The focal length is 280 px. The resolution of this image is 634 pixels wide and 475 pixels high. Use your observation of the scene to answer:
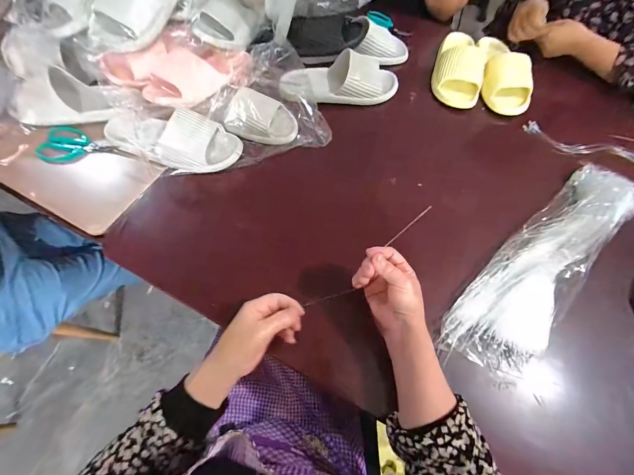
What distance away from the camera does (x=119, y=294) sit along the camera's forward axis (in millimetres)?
1193

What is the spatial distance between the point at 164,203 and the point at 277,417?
1.506 ft

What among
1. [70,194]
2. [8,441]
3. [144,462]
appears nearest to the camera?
[144,462]

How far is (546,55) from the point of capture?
28.98 inches

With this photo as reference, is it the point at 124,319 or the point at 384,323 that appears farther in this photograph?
the point at 124,319

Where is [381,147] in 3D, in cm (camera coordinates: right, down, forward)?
(14.1, -19.8, 61.2)

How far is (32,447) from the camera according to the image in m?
0.96

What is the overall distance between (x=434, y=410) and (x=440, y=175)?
417 millimetres

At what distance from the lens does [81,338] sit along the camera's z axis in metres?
1.11

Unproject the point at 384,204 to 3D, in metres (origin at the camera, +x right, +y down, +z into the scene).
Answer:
(0.142, -0.069, 0.585)

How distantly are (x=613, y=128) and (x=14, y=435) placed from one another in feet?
6.76

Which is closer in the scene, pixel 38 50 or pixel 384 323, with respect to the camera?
pixel 384 323

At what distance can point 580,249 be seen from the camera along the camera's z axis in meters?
0.48

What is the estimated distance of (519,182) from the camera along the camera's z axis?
21.96 inches

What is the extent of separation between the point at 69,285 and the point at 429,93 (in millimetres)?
1070

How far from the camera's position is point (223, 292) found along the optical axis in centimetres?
55.6

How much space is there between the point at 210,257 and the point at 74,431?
102.2 centimetres

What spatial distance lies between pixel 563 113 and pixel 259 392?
40.74 inches

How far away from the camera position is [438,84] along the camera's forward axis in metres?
0.67

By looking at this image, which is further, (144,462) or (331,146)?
(331,146)

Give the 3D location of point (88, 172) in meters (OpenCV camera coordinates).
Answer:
(-0.561, -0.158, 0.686)

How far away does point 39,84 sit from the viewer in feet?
1.81

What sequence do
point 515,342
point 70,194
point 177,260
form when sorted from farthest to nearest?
point 70,194
point 177,260
point 515,342
